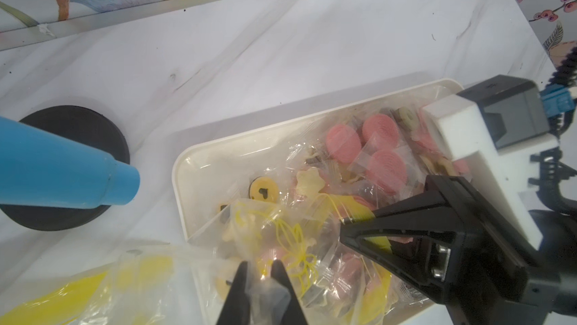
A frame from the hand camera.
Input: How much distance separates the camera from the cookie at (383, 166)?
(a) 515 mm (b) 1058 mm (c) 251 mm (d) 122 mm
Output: (c) 251 mm
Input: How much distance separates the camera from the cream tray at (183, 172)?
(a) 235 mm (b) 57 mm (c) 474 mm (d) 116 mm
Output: (a) 235 mm
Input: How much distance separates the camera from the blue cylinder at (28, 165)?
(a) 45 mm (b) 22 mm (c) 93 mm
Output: (c) 93 mm
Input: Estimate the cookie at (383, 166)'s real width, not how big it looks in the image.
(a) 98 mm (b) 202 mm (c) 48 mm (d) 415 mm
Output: (c) 48 mm
